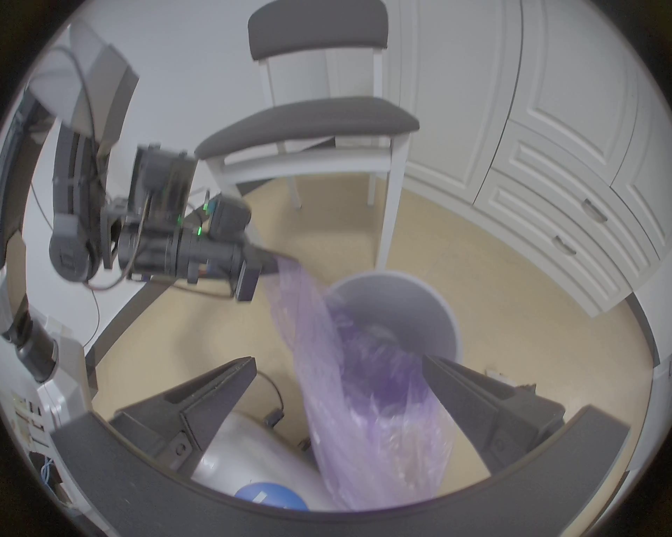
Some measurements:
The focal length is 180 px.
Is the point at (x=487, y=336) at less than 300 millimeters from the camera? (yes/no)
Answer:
No
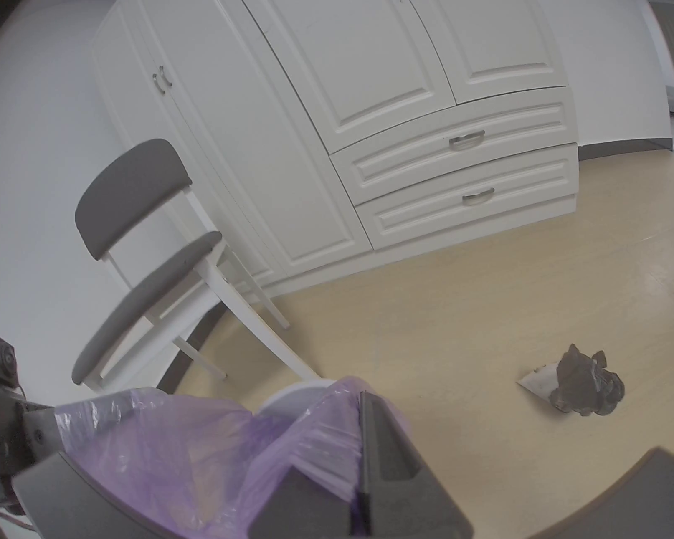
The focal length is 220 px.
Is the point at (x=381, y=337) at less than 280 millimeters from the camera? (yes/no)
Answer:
No
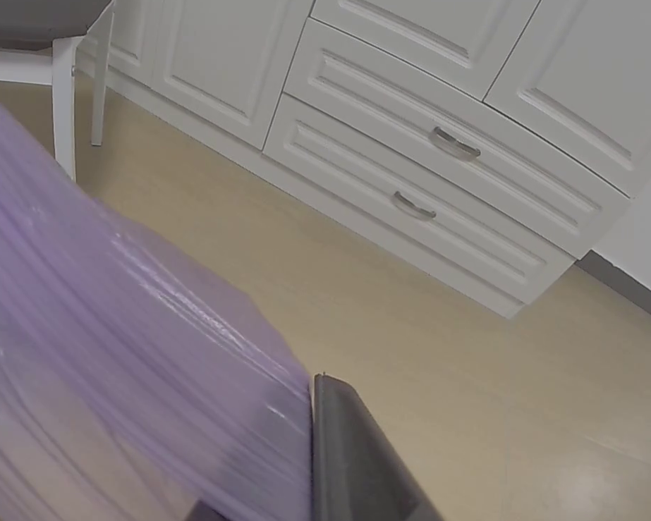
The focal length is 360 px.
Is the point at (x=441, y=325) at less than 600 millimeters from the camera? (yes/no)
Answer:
No
